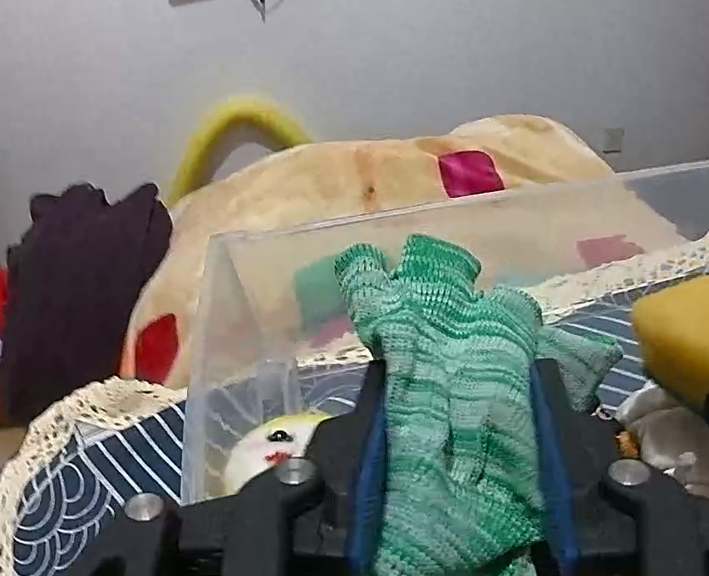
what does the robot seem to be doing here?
moving a knit item with its gripper

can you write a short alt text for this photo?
a black gripper holds a green striped knit item by a clear plastic bin on a patterned blue cloth with lace trim.

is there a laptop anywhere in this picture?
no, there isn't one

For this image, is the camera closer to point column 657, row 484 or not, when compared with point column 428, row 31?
yes

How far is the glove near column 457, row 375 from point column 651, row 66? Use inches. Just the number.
74.8

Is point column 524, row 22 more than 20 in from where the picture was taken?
yes

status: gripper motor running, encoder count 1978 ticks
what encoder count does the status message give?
the encoder count is 1978 ticks.

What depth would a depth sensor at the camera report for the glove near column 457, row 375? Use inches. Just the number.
4.5

